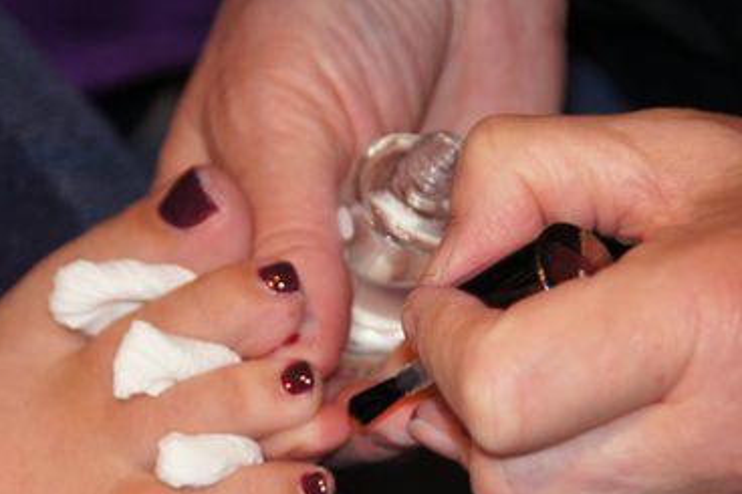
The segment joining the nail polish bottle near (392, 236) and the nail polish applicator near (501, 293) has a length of 6.8 centimeters.
